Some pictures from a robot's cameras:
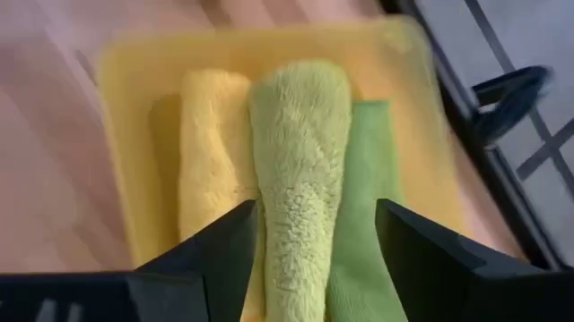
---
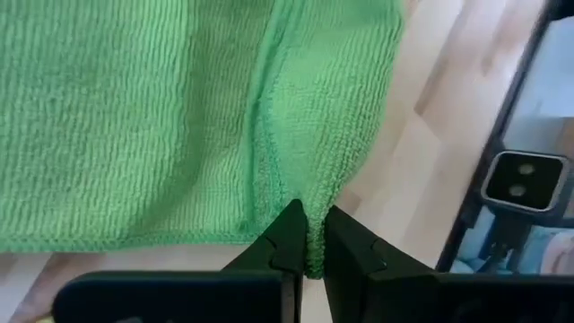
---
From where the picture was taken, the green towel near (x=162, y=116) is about 10.5 centimeters away.
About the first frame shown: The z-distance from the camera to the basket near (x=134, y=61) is 18.1 centimeters.
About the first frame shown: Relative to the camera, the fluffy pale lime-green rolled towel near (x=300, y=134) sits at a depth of 16.1 centimeters.
